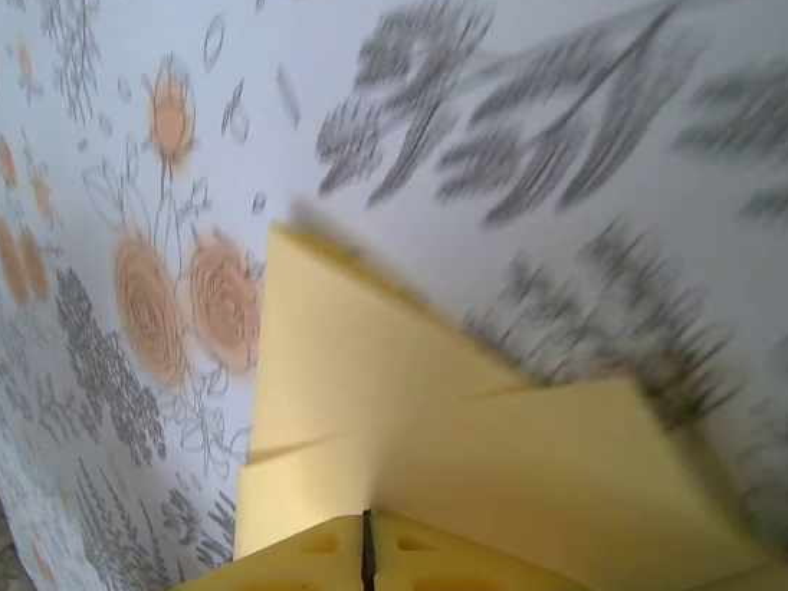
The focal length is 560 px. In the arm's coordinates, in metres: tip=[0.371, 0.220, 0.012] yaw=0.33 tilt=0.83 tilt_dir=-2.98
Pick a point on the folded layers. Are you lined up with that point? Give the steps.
Folded layers: pixel (374, 399)
Spot straight below the gripper: (381, 533)
Offset right in the picture ≈ 0.001 m
Offset up in the picture ≈ 0.026 m
Picture right, in the arm's axes = (cos(yaw), sin(yaw)) = (cos(0.33), sin(0.33)) = (0.946, 0.324)
Picture up, in the arm's axes = (-sin(yaw), cos(yaw)) = (-0.324, 0.946)
Move = offset right × picture right + offset up × picture up = 0.001 × (0.946, 0.324) + 0.026 × (-0.324, 0.946) = (-0.007, 0.025) m
Target = tip + move = (0.371, 0.220) + (-0.007, 0.025) = (0.364, 0.245) m
Distance to move = √((-0.007)² + 0.025²) = 0.026 m
Lined up (within 0.02 m)? 0.026 ≥ 0.02, so no
